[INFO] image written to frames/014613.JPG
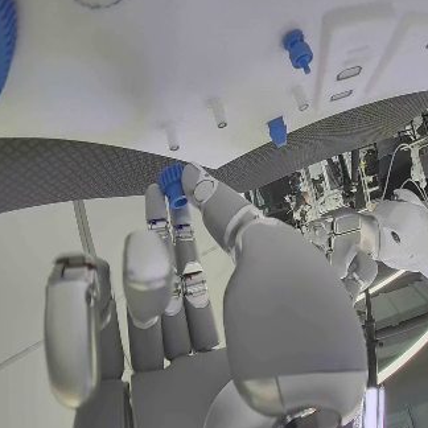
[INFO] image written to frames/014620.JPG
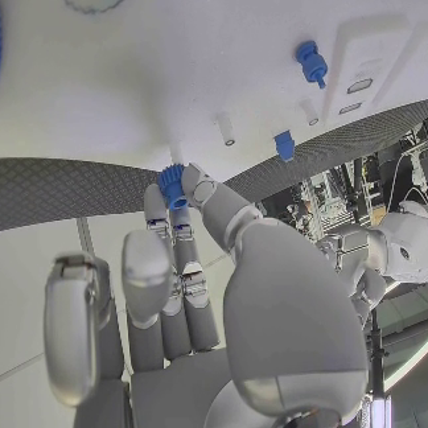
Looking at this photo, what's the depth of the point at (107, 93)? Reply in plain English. Estimated at 7.3cm.
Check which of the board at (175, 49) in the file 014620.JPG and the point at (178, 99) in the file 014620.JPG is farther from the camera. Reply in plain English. That would be the point at (178, 99) in the file 014620.JPG.
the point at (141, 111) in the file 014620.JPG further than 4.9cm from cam yes
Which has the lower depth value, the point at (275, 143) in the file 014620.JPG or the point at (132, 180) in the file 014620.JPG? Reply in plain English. It's the point at (132, 180) in the file 014620.JPG.
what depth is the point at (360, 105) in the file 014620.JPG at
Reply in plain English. It's roughly 14.2cm from the lens.
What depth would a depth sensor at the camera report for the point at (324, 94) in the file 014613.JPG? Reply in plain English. The point at (324, 94) in the file 014613.JPG sits about 15.0cm away.
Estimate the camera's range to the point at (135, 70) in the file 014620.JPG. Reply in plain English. Around 7.0cm.
